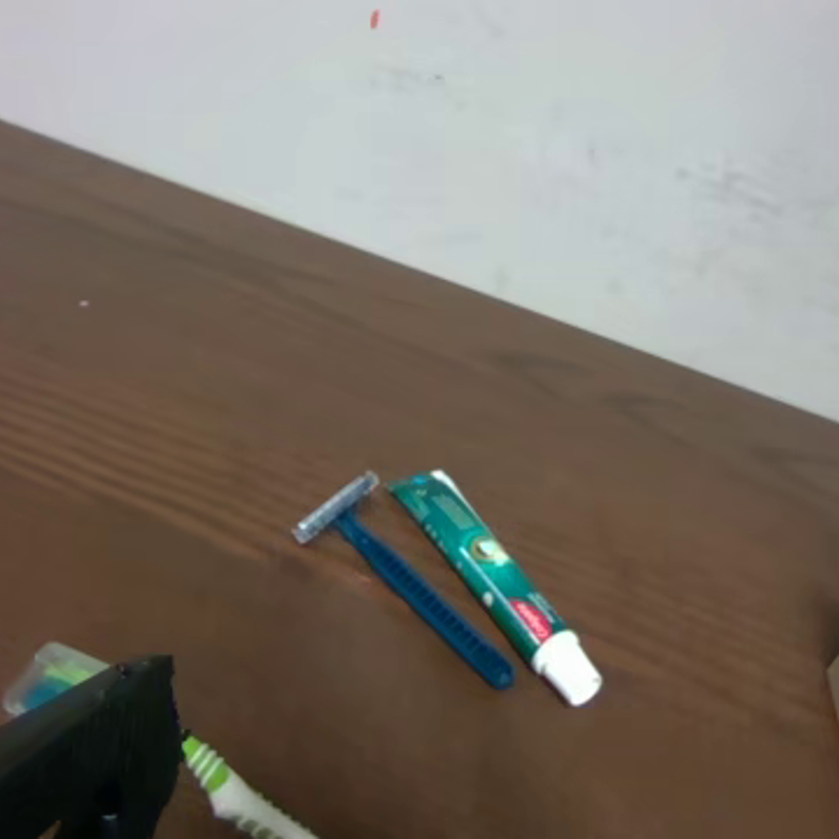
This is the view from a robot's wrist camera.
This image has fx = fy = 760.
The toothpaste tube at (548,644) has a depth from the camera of thirty-one centimetres.
